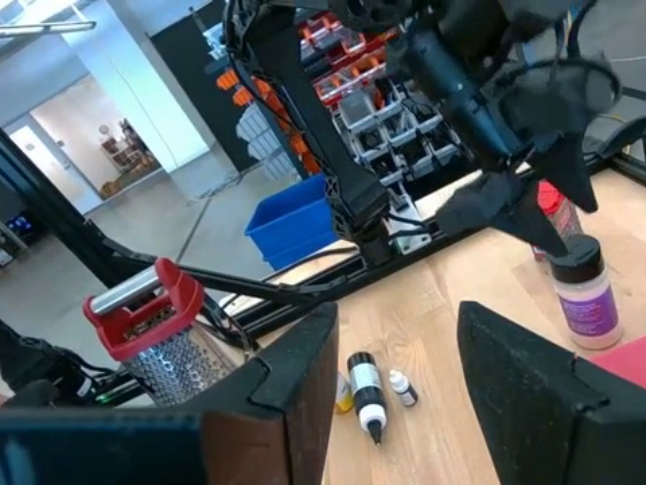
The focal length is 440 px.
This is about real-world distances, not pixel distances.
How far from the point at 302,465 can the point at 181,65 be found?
196.55 inches

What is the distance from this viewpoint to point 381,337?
579mm

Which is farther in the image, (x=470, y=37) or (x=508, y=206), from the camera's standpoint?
(x=508, y=206)

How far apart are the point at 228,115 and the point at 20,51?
2168 millimetres

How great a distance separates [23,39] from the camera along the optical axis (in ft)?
14.96

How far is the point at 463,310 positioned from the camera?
3.98 inches

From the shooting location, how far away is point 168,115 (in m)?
5.02

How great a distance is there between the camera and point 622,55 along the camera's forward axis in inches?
111.01

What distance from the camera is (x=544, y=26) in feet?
0.83

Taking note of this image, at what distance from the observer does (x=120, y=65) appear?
477.9 cm

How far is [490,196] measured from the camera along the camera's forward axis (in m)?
0.29

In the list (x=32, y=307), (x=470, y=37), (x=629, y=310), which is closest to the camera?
(x=470, y=37)

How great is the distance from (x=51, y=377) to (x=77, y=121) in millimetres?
5081

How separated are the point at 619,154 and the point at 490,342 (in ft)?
2.15

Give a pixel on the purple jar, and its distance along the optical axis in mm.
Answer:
[584, 299], 373 mm

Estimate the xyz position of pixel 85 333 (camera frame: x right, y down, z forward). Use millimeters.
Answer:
(-1671, 644, 3186)

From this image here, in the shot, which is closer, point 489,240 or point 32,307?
point 489,240

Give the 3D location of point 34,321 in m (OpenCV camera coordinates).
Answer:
(-2.458, 0.675, 3.878)
